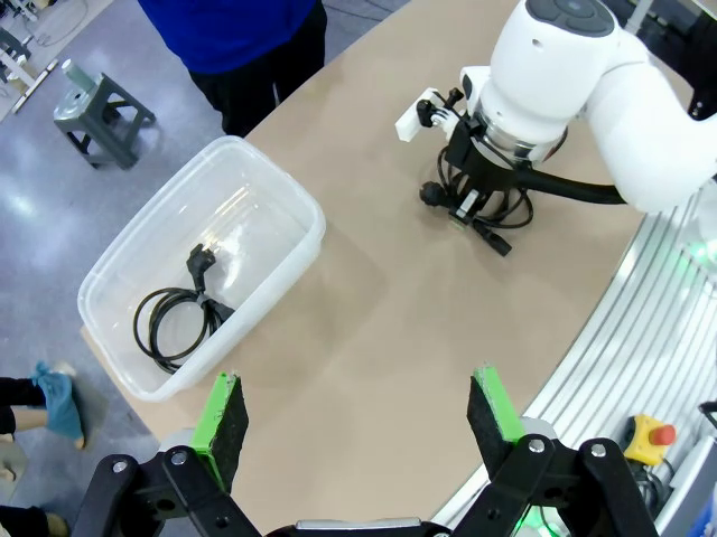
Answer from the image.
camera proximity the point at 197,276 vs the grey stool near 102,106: The point at 197,276.
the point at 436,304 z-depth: 21.5 inches.
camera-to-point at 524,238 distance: 22.0 inches.
